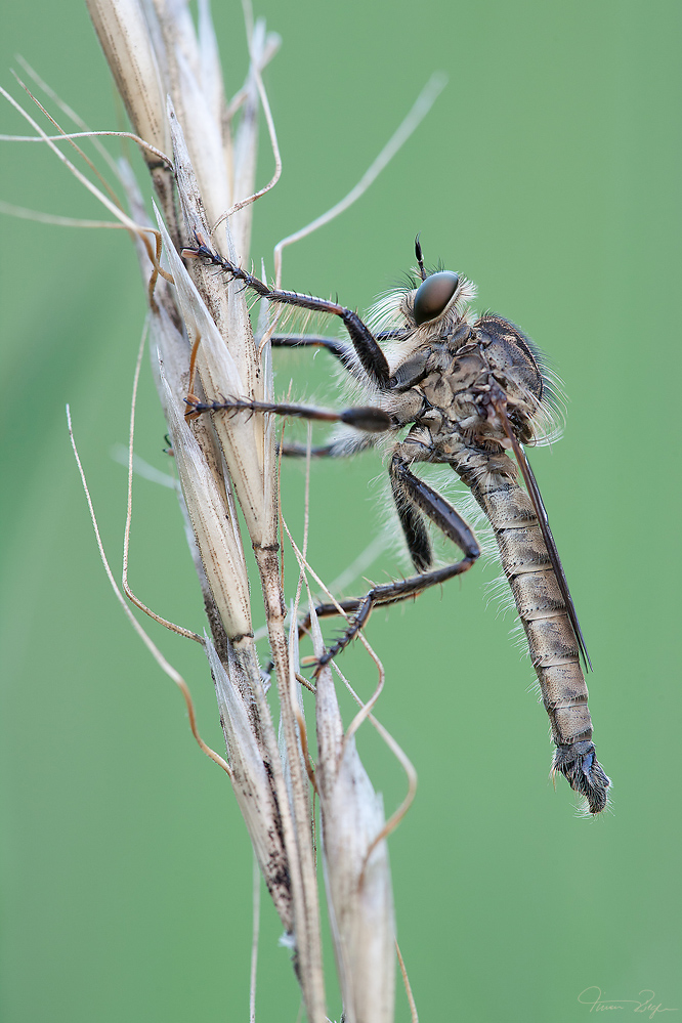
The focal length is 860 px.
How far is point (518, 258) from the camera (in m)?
0.032
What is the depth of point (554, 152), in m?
0.033
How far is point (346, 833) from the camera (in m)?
0.013
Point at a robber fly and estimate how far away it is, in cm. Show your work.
Pixel: (478, 441)
Edges: (200, 241), (605, 802)
Size in pixels = √((605 − 200)² + (802 − 241)²) = 692 px
Physical size ≈ 2.2 cm
Distance from the camera = focal length × physical size ÷ size in pixels = 860 × 2.2 ÷ 692 = 2.7 cm
